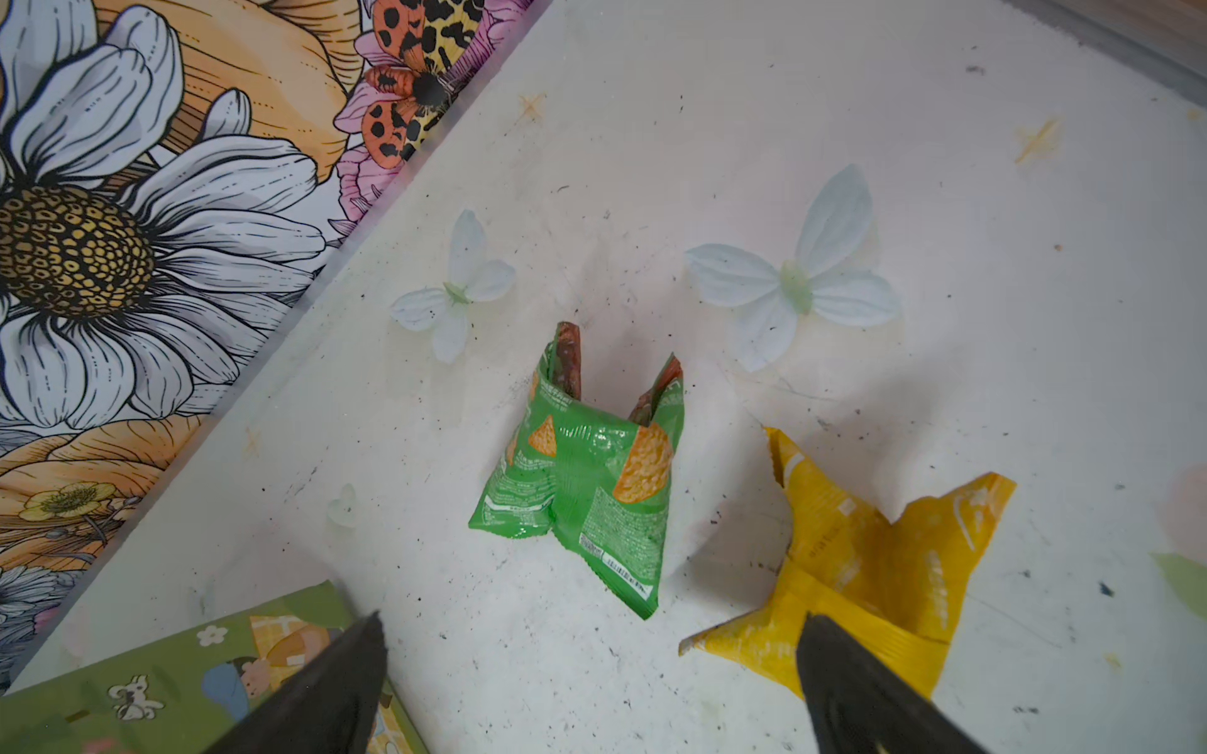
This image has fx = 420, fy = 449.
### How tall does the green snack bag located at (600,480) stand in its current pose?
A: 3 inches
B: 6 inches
A

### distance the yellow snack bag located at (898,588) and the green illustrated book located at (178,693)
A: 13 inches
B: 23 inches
A

